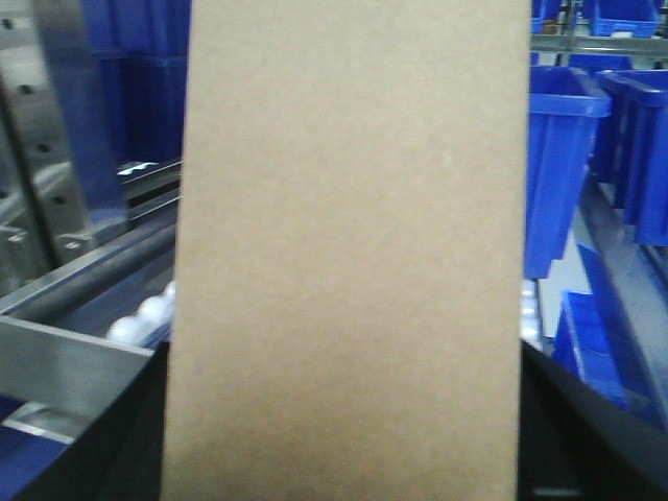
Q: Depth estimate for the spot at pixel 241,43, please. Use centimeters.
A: 8.7 centimetres
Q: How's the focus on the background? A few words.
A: Soft and slightly blurry
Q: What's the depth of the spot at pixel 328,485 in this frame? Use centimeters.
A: 8.3 centimetres
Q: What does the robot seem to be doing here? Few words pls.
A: Handling a package near a conveyor
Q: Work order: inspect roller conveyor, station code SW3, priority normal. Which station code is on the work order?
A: The station code is SW3.
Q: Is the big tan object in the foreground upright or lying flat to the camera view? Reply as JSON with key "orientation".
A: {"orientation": "upright"}
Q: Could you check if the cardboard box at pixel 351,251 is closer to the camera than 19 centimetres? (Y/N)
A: Y
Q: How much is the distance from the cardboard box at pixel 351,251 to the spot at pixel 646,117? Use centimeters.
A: 55.3 centimetres
